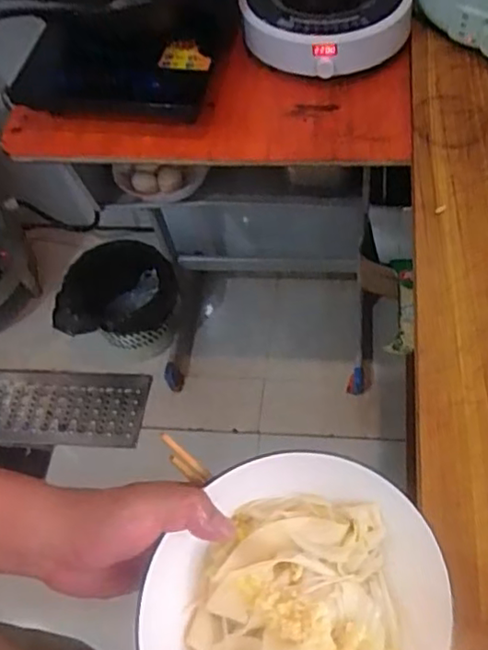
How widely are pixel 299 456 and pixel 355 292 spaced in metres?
1.329

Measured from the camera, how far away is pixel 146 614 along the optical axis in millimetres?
368

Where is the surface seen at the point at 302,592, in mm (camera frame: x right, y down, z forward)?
(39, 178, 399)

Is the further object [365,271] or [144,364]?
[144,364]

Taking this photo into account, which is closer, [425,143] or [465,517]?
[465,517]

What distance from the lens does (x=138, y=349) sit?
1636 millimetres

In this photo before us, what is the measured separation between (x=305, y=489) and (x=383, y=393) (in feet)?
3.758

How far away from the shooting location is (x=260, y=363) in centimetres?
162.8

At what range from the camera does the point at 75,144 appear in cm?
95.5

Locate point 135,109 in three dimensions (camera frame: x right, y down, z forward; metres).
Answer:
(-0.151, -0.309, 0.926)

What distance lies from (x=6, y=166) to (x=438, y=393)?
1.368 m

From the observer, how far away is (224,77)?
94.6 cm

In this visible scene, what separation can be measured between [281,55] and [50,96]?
1.159 ft

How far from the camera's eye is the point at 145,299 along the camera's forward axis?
1619 millimetres

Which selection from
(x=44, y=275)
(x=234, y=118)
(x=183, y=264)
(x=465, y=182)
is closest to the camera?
(x=465, y=182)

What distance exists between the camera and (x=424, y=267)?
0.720 m

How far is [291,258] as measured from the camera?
152.7 centimetres

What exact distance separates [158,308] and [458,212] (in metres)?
0.977

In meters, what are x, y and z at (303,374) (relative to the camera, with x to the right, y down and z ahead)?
(0.155, 0.129, 1.571)

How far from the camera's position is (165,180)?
112.1cm

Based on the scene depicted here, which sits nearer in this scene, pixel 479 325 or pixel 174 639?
pixel 174 639

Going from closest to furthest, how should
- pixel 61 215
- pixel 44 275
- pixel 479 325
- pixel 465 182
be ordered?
pixel 479 325 < pixel 465 182 < pixel 61 215 < pixel 44 275

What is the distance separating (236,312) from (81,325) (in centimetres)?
44.8
